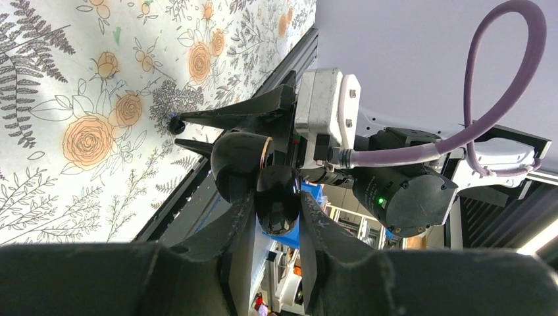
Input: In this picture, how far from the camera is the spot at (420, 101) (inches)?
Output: The depth is 31.2in.
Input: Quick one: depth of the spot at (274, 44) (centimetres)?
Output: Roughly 49.3cm.
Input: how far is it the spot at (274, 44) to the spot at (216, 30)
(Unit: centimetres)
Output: 19.0cm
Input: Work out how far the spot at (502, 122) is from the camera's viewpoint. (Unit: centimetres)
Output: About 74.5cm.
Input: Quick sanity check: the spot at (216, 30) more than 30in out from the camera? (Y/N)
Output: N
